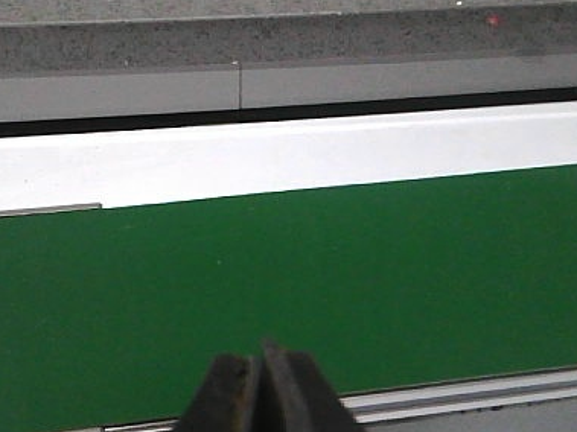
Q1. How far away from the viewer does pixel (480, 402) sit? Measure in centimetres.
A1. About 35.1 cm.

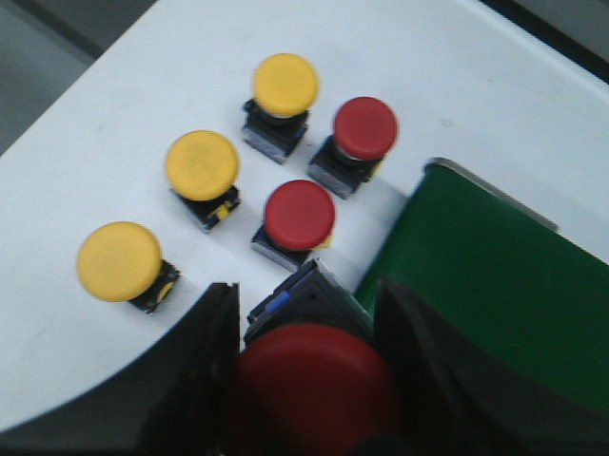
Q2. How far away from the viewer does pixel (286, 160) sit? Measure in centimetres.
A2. About 32.7 cm.

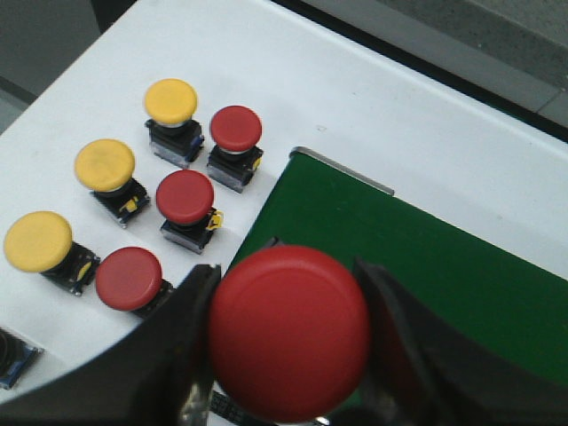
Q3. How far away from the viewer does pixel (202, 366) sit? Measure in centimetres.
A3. About 9.9 cm.

